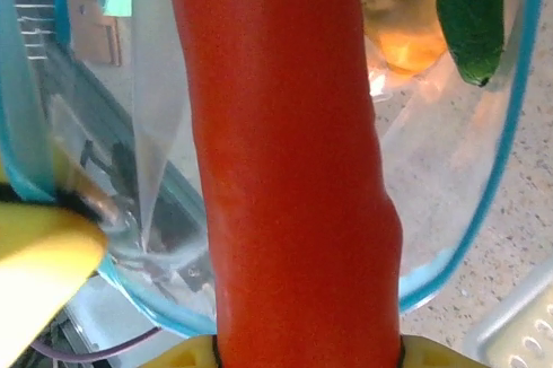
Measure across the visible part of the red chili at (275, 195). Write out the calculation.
Real size ≈ 2.9 cm
Edges: (205, 205), (383, 182)
Apparent size = sqrt((383 - 205)^2 + (205 - 182)^2) = 179 px
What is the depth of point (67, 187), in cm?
7.1
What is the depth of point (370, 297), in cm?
7.1
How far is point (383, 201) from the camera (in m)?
0.072
